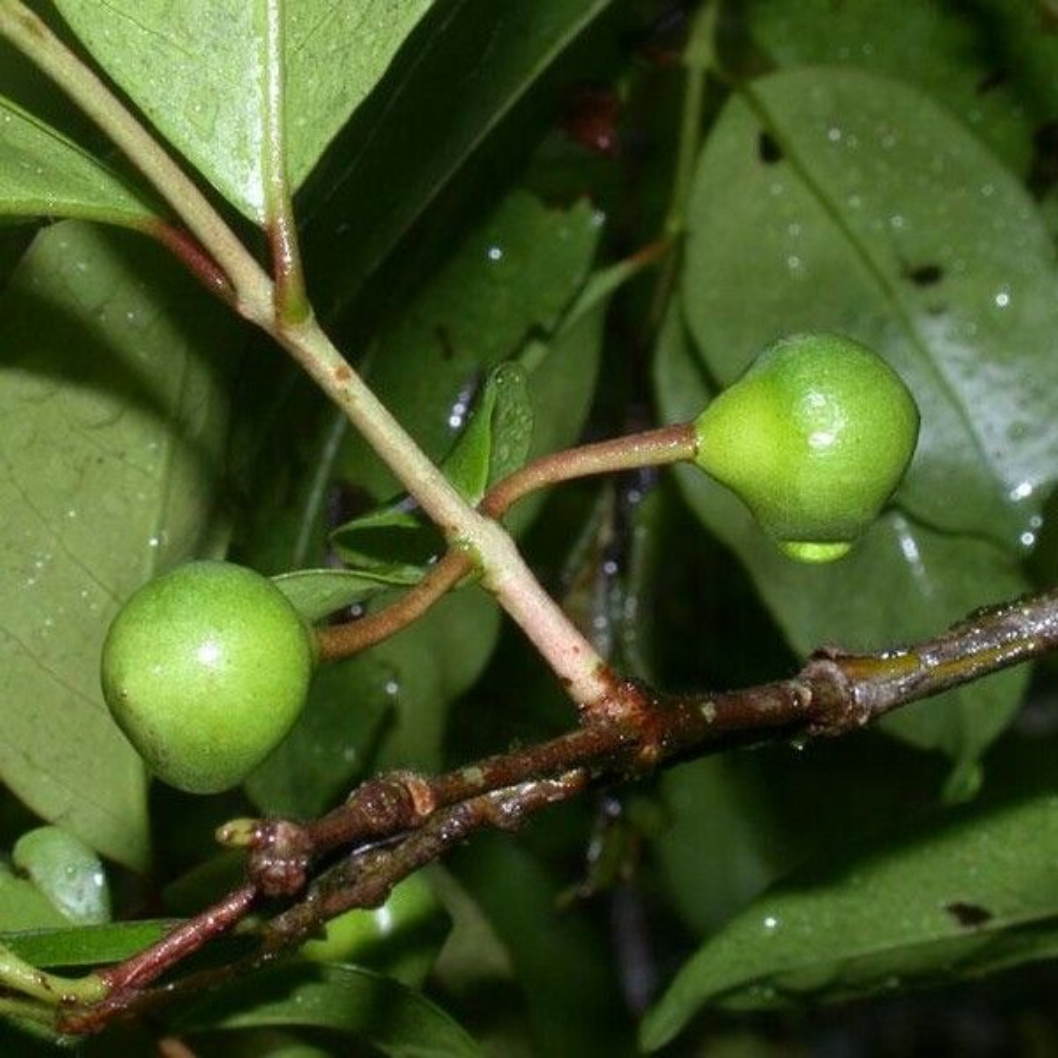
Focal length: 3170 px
Input: Tell me which of the green fruit at (207, 672) and the small narrow leaf at (337, 1011) is more distant from the lens.
Output: small narrow leaf
